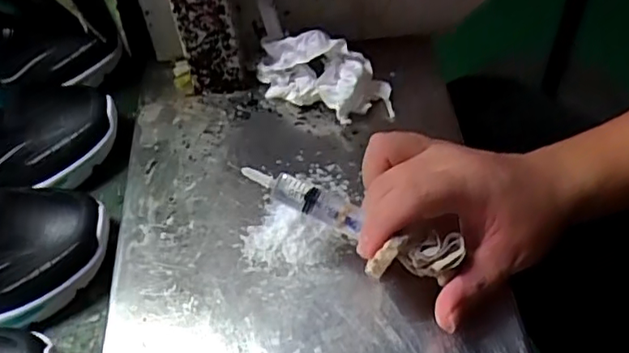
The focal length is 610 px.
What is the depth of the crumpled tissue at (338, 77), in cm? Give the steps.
Edges: (256, 66), (395, 114)
True size ≈ 10.6 cm
Apparent size = √((395 - 256)² + (114 - 66)²) = 147 px
Distance from the camera = focal length · true size / apparent size = 610 · 10.6 / 147 = 44.0 cm
